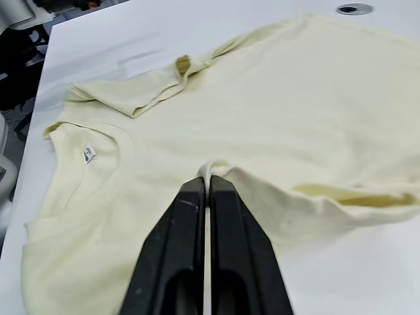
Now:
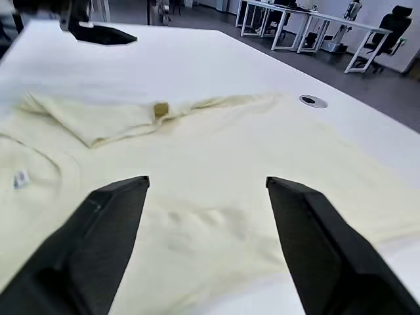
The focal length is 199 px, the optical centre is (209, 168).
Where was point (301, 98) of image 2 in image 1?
[338, 9]
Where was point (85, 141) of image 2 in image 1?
[127, 113]
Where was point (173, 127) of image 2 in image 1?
[200, 80]
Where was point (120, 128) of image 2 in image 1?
[153, 95]
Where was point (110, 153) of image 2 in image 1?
[150, 118]
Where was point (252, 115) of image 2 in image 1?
[282, 44]
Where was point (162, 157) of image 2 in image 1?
[196, 110]
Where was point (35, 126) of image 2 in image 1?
[85, 112]
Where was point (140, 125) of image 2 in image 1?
[169, 87]
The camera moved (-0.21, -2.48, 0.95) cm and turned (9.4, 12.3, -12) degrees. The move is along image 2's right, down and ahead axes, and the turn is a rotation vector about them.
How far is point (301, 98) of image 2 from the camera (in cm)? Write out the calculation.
In image 1: (338, 9)
Lens distortion: small
With the camera's turn undone = (338, 9) rotated by (-9.4, -12.3, 12) degrees = (296, 89)
Disparity in y = 89 - 98 = -9 px, too small to triangulate
Depth by eye ~ 43.5 cm
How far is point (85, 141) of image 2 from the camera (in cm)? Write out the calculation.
In image 1: (127, 113)
Lens distortion: small
With the camera's turn undone = (127, 113) rotated by (-9.4, -12.3, 12) degrees = (88, 121)
Disparity in y = 121 - 141 = -20 px
Pixels from centre = 121 - 168 = -47 px
Depth = (focal length * move down - pixels from centre * move ahead) / disparity = (199 * (-2.48) - (-47) * 0.95) / (-20) = (-493.52 - (-44.65)) / (-20) = -448.87 / (-20) = 22.4 cm
